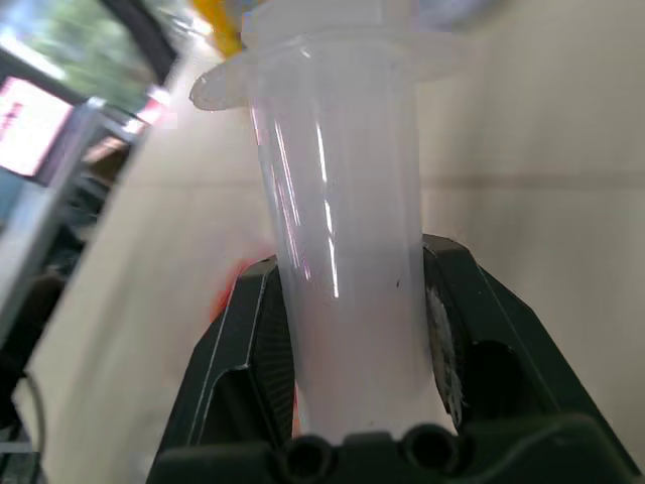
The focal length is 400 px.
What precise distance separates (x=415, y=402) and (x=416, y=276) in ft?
0.09

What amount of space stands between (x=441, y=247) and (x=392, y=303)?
0.01m

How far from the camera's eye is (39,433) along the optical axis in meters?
0.38

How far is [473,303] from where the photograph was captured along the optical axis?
0.209ft

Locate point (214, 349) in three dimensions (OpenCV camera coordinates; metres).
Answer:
(-0.017, 0.017, 0.064)

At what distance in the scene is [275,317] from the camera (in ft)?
0.25

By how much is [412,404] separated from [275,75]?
0.07 meters

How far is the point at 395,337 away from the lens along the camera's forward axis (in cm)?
7.9

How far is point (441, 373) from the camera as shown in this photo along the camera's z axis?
0.08m

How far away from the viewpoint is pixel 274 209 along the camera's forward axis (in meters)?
0.08

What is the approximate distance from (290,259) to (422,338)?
0.03 metres

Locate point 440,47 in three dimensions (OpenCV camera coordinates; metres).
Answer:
(0.025, -0.039, 0.079)

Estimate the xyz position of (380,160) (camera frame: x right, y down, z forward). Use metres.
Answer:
(0.012, -0.015, 0.075)

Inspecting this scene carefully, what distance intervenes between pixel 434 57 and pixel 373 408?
0.07 meters

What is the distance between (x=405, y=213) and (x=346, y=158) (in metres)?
0.02

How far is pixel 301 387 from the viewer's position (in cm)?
8.4

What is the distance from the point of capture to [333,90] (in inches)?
2.91

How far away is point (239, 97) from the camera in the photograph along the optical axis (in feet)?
0.28
